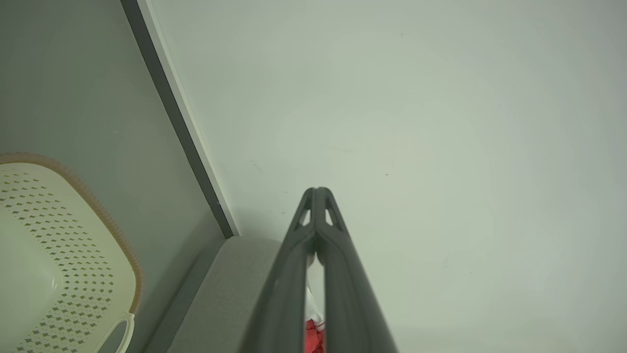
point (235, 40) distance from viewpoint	20 in
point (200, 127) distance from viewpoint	25 in
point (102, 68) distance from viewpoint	18 in
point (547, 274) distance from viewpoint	29 in
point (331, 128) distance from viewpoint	25 in
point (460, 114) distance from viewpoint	22 in
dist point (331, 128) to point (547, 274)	33 in
